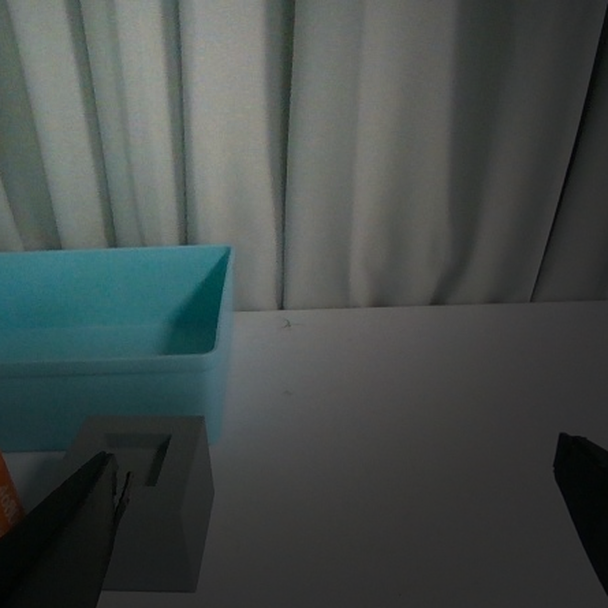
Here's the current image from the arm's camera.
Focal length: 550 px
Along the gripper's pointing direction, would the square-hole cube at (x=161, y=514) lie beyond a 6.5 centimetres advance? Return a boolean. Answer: true
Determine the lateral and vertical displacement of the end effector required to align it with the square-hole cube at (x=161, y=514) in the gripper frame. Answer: 7 centimetres to the left and 19 centimetres down
